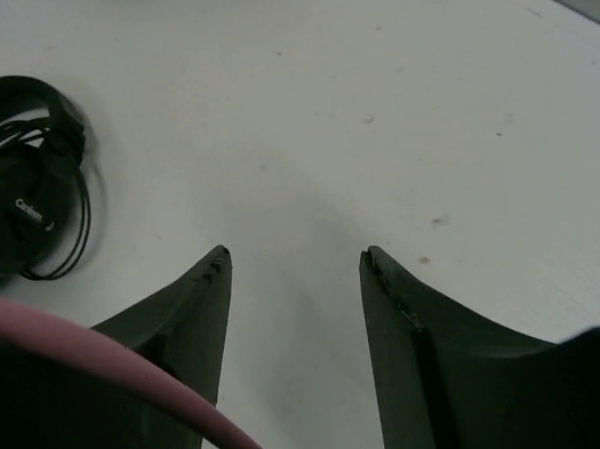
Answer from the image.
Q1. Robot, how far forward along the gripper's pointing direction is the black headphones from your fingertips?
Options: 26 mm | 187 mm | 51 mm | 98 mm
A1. 98 mm

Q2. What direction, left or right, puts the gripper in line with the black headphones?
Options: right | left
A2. left

